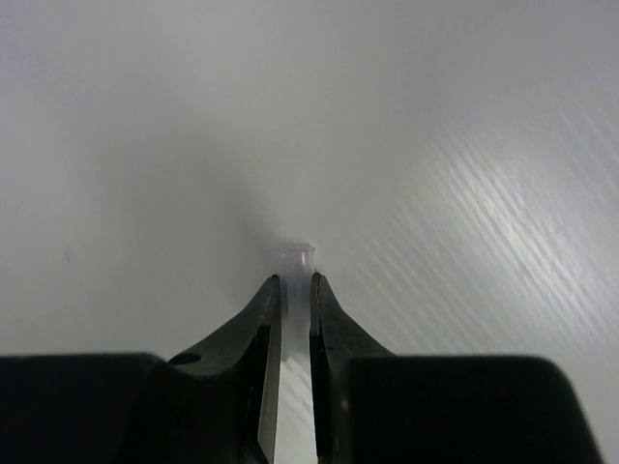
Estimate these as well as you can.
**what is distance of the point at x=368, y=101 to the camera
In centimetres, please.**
13.6 centimetres

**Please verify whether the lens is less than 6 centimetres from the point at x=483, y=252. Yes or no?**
No

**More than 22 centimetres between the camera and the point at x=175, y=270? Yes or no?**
No

